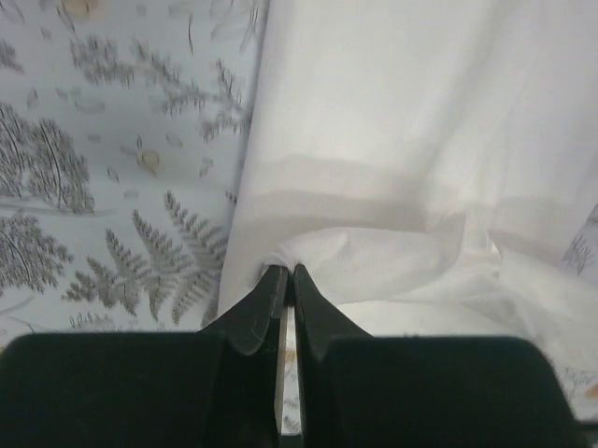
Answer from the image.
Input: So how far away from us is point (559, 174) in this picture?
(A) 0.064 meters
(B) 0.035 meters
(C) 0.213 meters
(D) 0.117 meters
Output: C
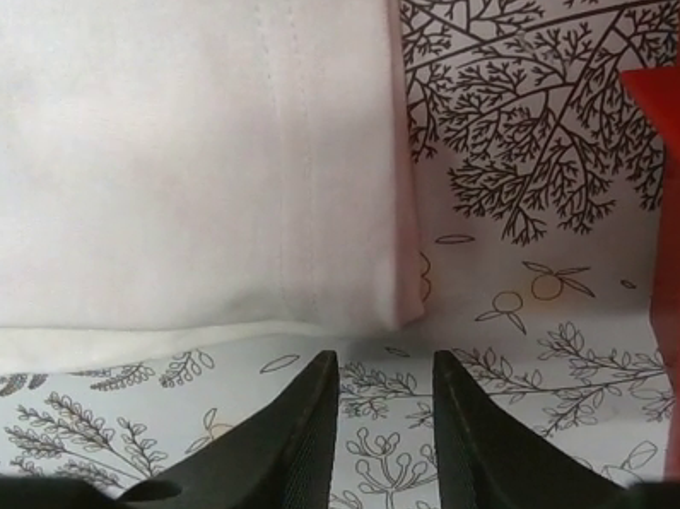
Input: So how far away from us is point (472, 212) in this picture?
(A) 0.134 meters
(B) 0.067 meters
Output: A
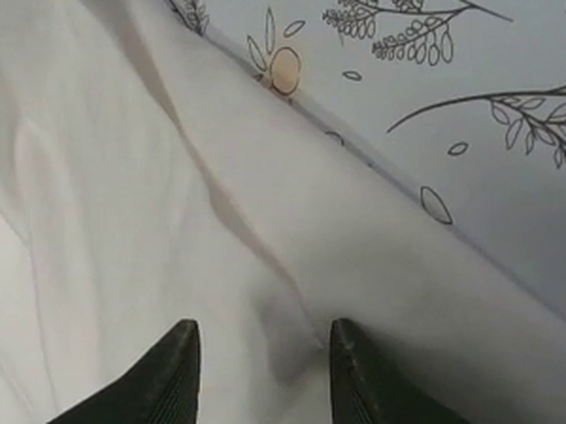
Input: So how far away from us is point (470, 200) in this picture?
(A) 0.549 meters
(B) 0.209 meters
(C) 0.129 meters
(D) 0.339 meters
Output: C
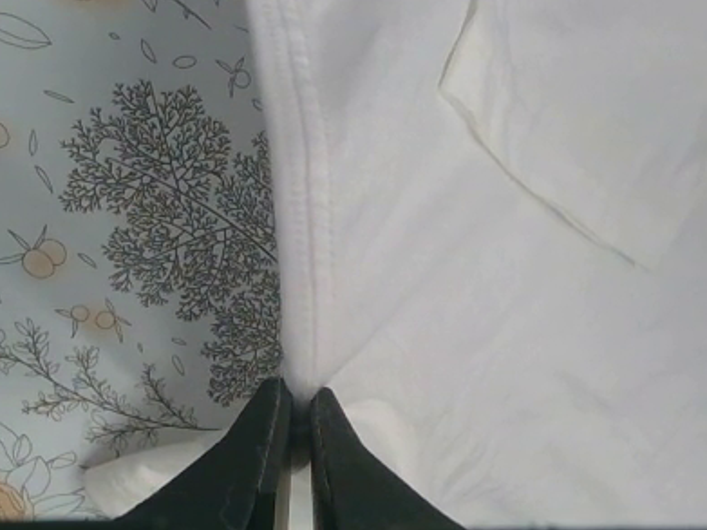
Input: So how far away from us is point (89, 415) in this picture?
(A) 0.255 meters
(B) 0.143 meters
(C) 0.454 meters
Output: A
